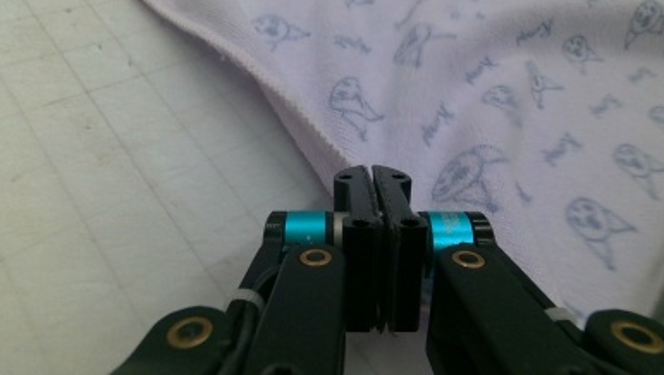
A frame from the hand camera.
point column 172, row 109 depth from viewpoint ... 13.4 cm
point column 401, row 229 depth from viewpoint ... 7.6 cm
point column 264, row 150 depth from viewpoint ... 13.3 cm
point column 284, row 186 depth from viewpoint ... 12.7 cm
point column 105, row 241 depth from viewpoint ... 10.4 cm
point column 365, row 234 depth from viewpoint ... 7.8 cm
